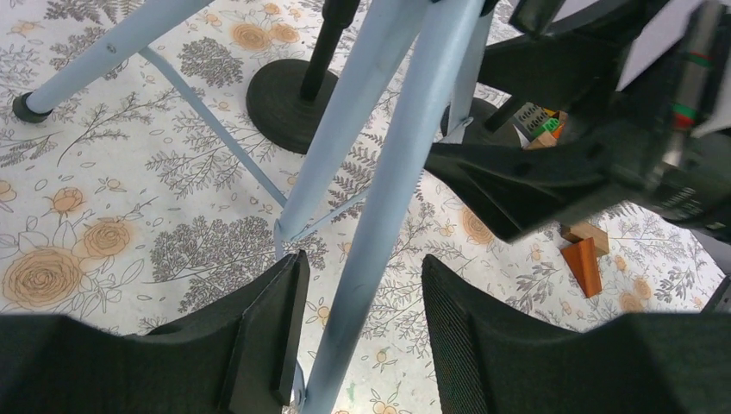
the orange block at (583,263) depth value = 41.1cm
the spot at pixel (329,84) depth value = 38.0cm
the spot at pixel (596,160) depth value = 13.0cm
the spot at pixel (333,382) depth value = 13.3cm
